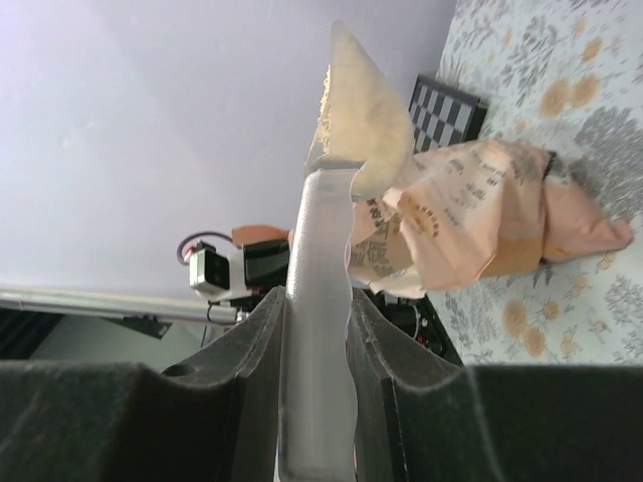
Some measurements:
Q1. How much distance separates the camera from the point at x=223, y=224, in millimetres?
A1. Roughly 937 mm.

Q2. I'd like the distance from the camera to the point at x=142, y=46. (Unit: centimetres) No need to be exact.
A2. The point at x=142, y=46 sits about 75 cm away.

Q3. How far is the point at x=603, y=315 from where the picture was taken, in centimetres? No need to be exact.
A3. I'd estimate 32 cm.

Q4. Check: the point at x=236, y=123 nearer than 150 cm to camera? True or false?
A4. True

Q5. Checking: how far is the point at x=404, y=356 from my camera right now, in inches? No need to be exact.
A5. The point at x=404, y=356 sits about 3 in away.

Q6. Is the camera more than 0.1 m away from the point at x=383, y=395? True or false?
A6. False

